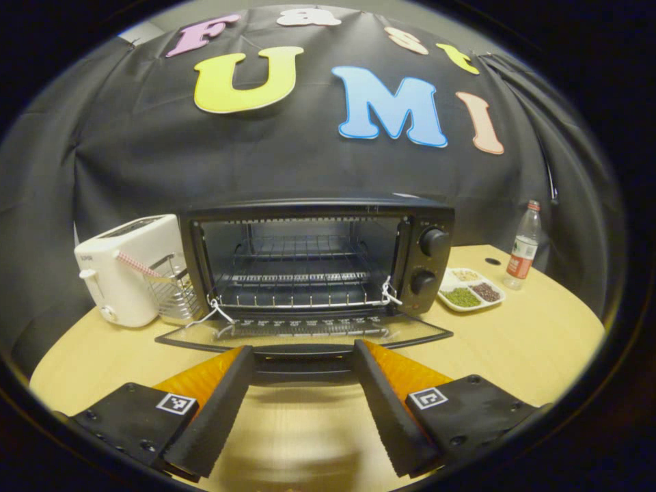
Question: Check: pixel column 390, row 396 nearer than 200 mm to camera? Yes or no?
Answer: yes

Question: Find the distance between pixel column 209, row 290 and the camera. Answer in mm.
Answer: about 271 mm

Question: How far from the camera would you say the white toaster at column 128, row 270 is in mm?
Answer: about 223 mm

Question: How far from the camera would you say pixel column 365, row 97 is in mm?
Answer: about 492 mm

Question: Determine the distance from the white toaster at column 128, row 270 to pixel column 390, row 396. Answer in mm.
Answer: about 361 mm

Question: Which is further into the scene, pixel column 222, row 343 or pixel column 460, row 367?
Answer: pixel column 222, row 343

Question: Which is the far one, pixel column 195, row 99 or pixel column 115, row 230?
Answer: pixel column 195, row 99

